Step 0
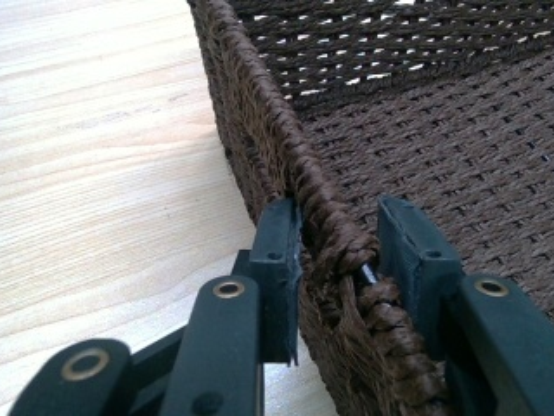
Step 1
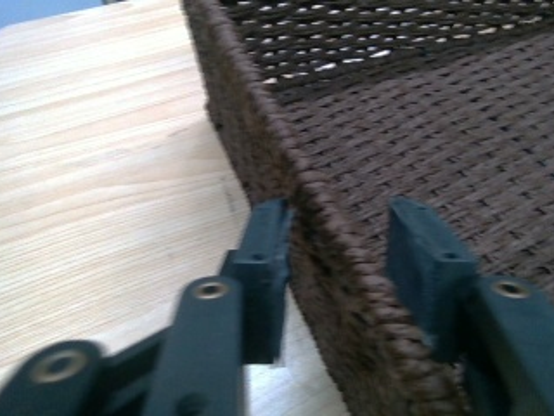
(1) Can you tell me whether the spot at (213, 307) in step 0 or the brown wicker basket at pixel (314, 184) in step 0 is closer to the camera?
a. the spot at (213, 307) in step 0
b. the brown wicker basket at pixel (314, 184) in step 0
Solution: a
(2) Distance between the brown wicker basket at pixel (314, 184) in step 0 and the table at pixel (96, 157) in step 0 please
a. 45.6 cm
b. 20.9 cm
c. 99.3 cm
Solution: b
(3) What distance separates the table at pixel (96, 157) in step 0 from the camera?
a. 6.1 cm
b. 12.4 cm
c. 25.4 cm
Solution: c
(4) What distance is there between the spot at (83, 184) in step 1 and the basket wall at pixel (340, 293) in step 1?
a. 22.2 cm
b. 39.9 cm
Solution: a
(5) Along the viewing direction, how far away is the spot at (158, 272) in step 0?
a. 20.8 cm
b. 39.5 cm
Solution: a
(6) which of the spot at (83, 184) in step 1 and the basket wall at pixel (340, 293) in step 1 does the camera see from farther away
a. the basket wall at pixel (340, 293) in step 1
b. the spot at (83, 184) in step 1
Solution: b
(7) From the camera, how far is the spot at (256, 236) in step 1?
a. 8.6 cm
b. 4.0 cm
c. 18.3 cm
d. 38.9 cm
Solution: a
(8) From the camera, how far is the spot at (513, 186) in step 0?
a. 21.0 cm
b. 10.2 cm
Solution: a
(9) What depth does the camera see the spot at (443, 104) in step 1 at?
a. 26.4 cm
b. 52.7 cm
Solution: a
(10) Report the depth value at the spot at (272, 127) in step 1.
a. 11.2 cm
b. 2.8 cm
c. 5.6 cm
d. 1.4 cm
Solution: a
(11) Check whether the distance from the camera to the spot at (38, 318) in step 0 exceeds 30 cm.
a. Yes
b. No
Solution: b
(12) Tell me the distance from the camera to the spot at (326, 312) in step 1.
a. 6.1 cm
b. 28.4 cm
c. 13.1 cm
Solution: c
